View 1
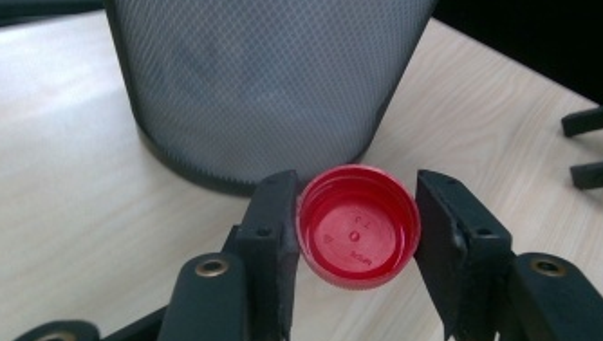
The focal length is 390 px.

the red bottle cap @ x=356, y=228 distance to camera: 10.1 centimetres
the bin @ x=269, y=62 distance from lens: 19.0 centimetres
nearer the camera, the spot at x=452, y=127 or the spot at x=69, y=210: the spot at x=69, y=210
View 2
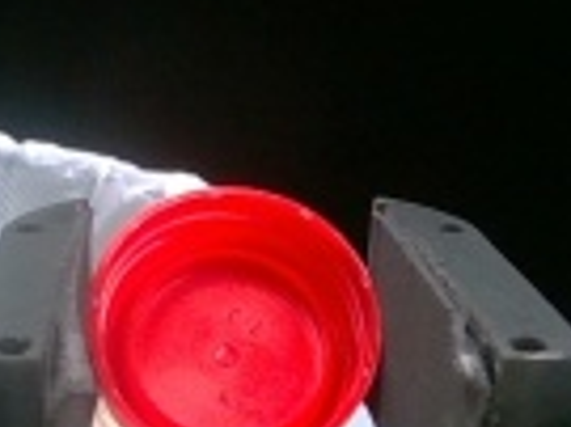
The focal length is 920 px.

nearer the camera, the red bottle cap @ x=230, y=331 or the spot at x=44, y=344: the spot at x=44, y=344
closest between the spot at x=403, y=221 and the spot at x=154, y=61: the spot at x=403, y=221
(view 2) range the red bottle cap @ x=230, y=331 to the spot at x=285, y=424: 1.3 centimetres
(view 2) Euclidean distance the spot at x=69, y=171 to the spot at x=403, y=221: 26.9 centimetres
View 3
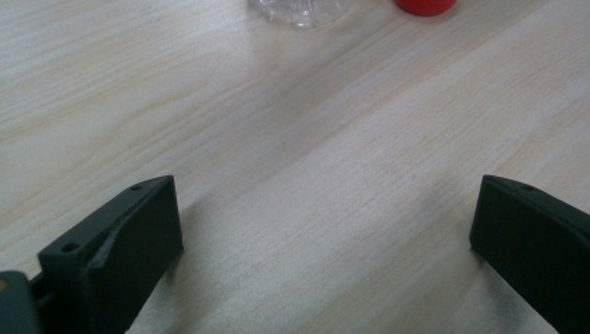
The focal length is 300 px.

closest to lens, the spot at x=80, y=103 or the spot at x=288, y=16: the spot at x=80, y=103
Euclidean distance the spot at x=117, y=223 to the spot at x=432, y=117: 11.1 centimetres
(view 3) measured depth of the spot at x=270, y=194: 10.2 centimetres
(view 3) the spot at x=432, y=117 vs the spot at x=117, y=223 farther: the spot at x=432, y=117
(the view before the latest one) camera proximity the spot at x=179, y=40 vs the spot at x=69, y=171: the spot at x=69, y=171
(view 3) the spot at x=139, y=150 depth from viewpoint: 11.0 centimetres
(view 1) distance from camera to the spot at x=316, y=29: 18.0 centimetres
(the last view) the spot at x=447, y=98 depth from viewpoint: 12.2 centimetres
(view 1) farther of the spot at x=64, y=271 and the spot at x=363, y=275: the spot at x=64, y=271
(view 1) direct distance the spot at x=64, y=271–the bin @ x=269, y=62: 15.0 centimetres
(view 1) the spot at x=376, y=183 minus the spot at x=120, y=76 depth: -22.5 centimetres
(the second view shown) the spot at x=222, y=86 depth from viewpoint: 143.3 centimetres
